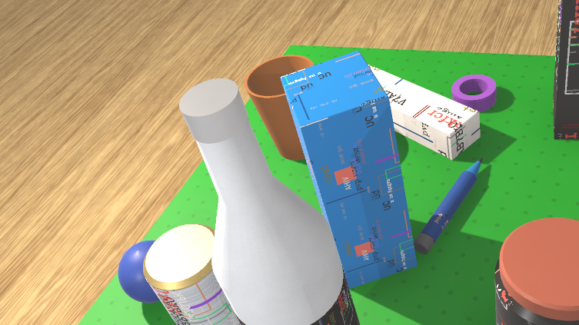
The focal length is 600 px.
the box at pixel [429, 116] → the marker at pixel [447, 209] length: 5 inches
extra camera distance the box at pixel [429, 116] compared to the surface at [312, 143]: 8 inches
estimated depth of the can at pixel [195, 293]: 18 inches
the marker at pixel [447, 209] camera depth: 23 inches
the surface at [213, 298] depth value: 18 inches
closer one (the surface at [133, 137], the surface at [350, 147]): The surface at [350, 147]
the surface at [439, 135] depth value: 25 inches
